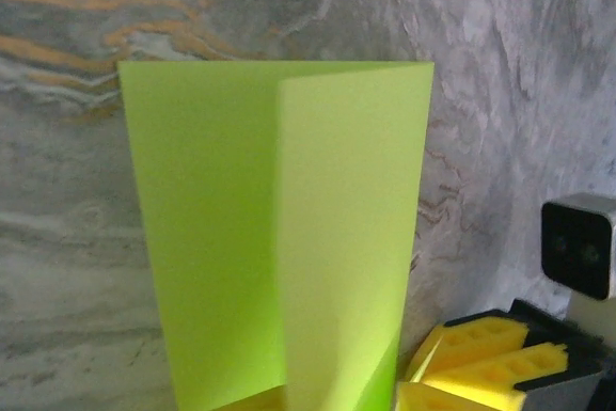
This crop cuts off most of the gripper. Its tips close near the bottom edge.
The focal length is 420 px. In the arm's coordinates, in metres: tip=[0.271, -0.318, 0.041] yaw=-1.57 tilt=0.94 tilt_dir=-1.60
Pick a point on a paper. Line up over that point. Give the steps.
Paper: pixel (277, 227)
Going straight down, the gripper lands at: (285, 370)
Offset right in the picture ≈ 0.001 m
Offset up in the picture ≈ 0.038 m
Picture right, in the arm's axes = (cos(yaw), sin(yaw)) = (cos(-1.57), sin(-1.57)) = (0.001, -1.000)
Picture up, in the arm's axes = (-sin(yaw), cos(yaw)) = (1.000, 0.001)
Move = offset right × picture right + offset up × picture up = 0.001 × (0.001, -1.000) + 0.038 × (1.000, 0.001) = (0.038, -0.001) m
Goal = tip + move = (0.271, -0.318) + (0.038, -0.001) = (0.309, -0.319) m
Distance to move = √(0.038² + (-0.001)²) = 0.038 m
Lined up before moving (within 0.02 m)? 0.038 ≥ 0.02, so no
